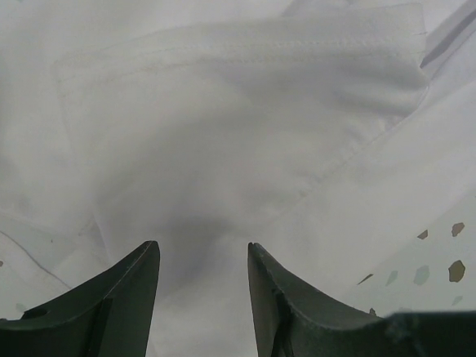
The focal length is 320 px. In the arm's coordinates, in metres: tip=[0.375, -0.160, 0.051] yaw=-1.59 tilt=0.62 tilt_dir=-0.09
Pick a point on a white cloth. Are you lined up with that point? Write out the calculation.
White cloth: at (224, 133)
Going straight down, the gripper lands at: (201, 222)
Offset right in the image ≈ 0.013 m
Offset up in the image ≈ 0.051 m
Image right, in the arm's axes = (cos(yaw), sin(yaw)) = (cos(-1.59), sin(-1.59)) = (-0.019, -1.000)
Image up, in the arm's axes = (-sin(yaw), cos(yaw)) = (1.000, -0.019)
Move = offset right * image right + offset up * image up = 0.013 * (-0.019, -1.000) + 0.051 * (1.000, -0.019) = (0.051, -0.014) m
New position = tip + move = (0.375, -0.160) + (0.051, -0.014) = (0.426, -0.174) m
Length of the move = sqrt(0.051^2 + (-0.014)^2) = 0.053 m
Lined up (within 0.02 m)? 0.053 >= 0.02, so no
